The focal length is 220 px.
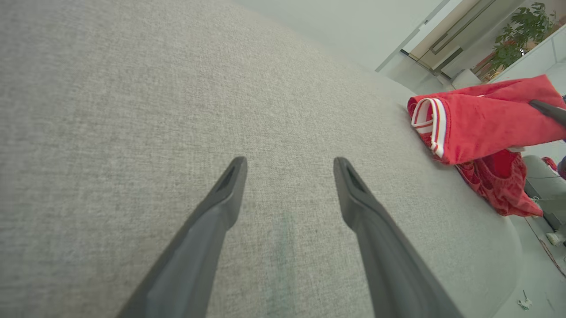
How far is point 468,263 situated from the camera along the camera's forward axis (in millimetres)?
235

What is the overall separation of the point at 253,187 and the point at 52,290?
0.298 ft

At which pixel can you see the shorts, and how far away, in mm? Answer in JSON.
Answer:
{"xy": [482, 119], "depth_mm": 289}

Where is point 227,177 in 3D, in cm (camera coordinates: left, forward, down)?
(2.3, 9.1, 1.0)

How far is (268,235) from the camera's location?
0.119 meters

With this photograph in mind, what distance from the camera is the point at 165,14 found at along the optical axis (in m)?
0.174

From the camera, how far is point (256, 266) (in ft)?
0.358

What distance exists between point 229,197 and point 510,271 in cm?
47.6

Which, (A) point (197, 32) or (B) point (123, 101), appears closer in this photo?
(B) point (123, 101)

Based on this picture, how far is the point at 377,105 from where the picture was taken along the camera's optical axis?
0.301 metres

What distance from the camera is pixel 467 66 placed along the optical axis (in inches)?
130.37

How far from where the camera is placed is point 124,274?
0.082 metres

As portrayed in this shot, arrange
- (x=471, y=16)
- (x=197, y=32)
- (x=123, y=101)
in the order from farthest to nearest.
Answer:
(x=471, y=16), (x=197, y=32), (x=123, y=101)

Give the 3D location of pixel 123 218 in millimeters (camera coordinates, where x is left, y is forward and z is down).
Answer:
(68, 89, 28)

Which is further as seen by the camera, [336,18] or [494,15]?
[494,15]

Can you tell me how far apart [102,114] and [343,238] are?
0.518ft

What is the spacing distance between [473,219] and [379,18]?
62.5cm

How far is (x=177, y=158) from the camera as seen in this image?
0.371 feet
